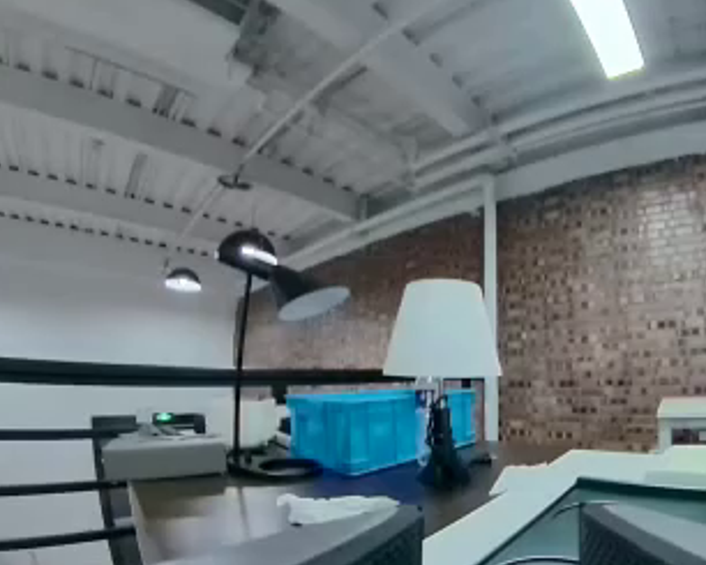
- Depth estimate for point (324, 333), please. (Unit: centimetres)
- 422.6 cm
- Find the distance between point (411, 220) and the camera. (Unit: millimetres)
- 3375 mm
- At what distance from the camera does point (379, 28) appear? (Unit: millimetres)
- 1801 mm
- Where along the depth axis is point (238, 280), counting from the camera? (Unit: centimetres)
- 583.3 cm
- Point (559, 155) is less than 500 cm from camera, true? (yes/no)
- Yes
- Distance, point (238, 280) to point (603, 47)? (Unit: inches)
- 217.3 in
